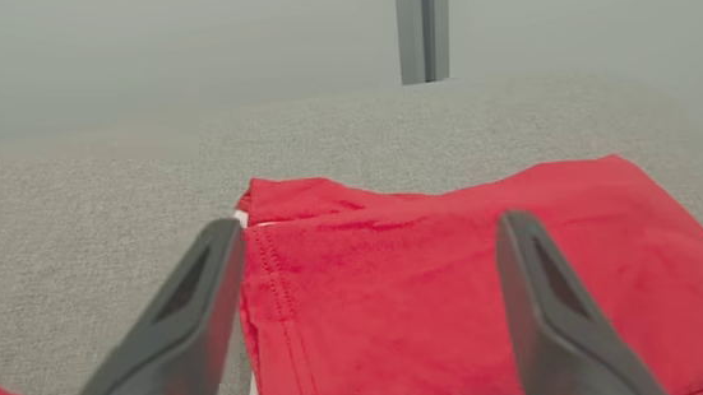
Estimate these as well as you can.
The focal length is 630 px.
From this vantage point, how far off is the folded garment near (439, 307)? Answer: About 234 millimeters
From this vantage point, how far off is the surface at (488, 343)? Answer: About 218 millimeters
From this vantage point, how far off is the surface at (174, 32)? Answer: About 764 millimeters
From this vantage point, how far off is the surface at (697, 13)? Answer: About 819 millimeters
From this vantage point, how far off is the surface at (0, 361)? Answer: About 267 millimeters
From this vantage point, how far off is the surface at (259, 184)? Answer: About 314 millimeters
